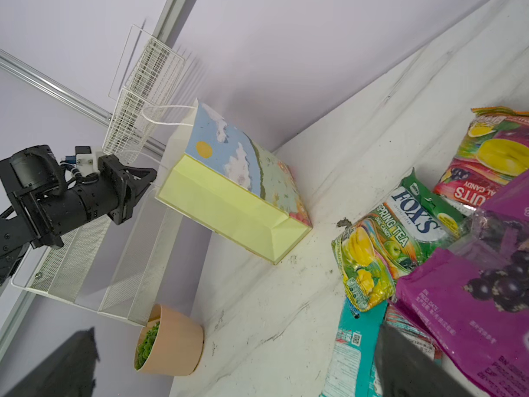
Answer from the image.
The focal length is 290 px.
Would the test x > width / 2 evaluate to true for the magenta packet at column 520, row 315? Yes.
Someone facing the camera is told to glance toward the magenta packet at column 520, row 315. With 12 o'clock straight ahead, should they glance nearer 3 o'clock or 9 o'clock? 9 o'clock.
